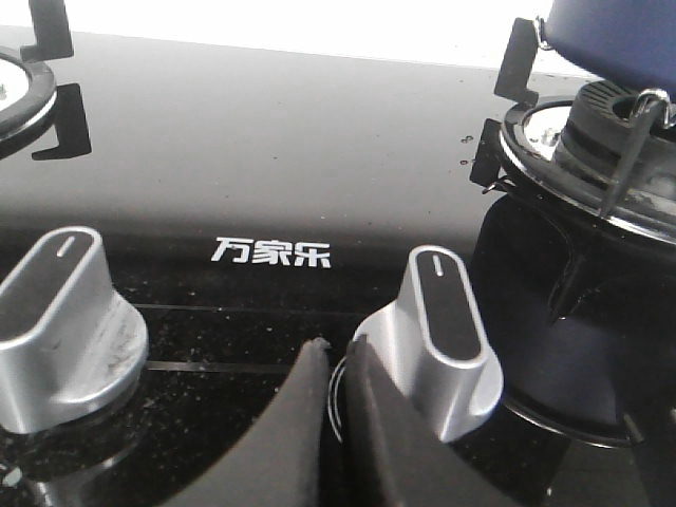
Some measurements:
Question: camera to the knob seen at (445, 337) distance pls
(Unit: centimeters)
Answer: Roughly 11.4 cm from the viewpoint.

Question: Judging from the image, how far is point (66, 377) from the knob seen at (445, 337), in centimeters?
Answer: roughly 8.3 cm

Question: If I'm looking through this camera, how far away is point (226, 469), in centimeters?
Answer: It's 6.4 cm away.

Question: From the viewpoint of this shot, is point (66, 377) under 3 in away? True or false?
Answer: False

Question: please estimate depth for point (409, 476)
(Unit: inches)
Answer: Roughly 2.4 in from the viewpoint.

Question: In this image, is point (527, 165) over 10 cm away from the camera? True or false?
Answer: True

